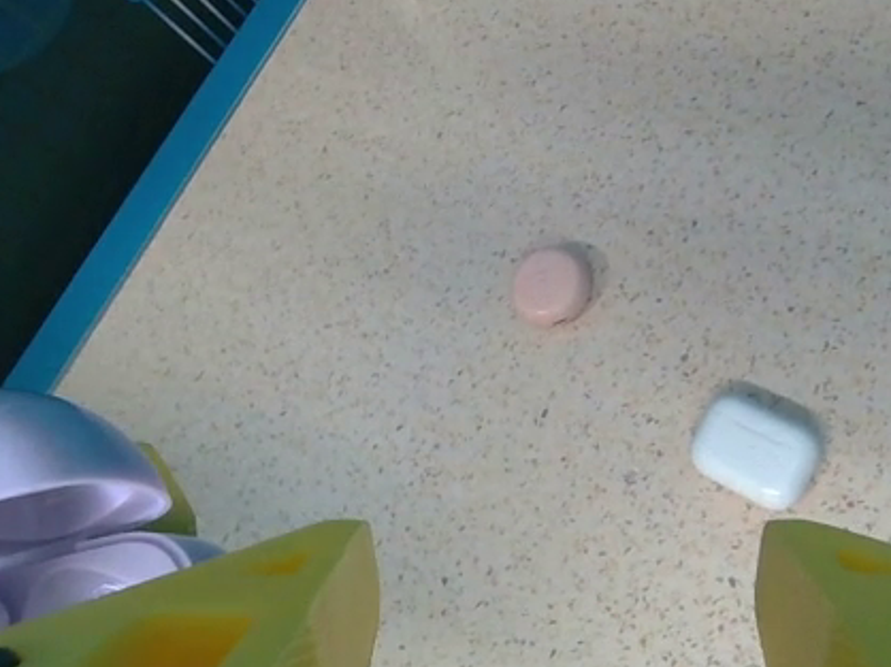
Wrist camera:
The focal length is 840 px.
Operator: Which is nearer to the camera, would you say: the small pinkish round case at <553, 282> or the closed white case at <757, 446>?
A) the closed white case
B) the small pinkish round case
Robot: A
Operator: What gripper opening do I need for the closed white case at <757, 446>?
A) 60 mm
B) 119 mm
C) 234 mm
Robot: A
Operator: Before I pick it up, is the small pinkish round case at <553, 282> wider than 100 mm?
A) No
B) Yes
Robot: A
